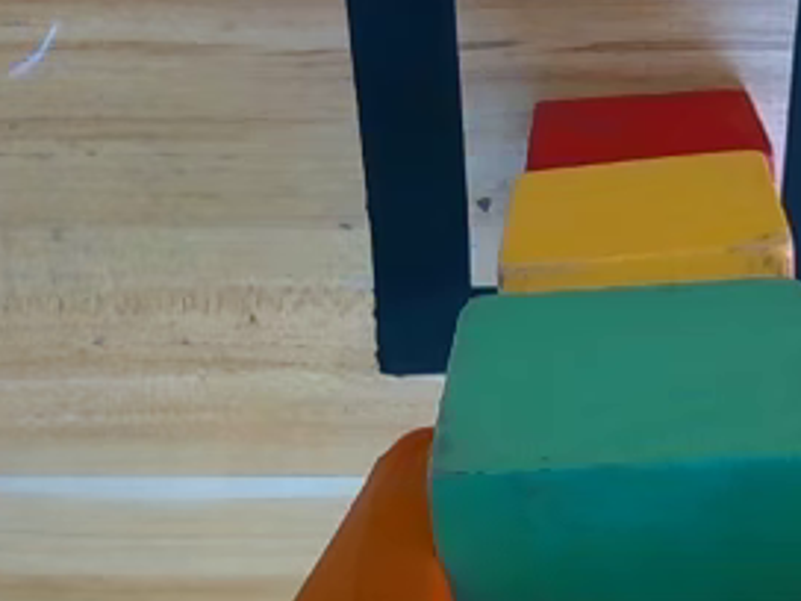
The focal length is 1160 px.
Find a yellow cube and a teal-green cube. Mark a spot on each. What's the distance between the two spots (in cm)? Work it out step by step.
Yellow cube: at (675, 216), depth ≈ 15.5 cm
Teal-green cube: at (655, 478), depth ≈ 10.7 cm
Offset in the image plane ≈ 3.2 cm
Depth offset = 15.5 - 10.7 = 4.8 cm
Total distance = √(offset in the image plane² + depth offset²) = √(3.2² + 4.8²) = 5.8 cm
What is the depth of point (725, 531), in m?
0.109
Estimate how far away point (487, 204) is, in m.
0.229
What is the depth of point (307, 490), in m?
0.264
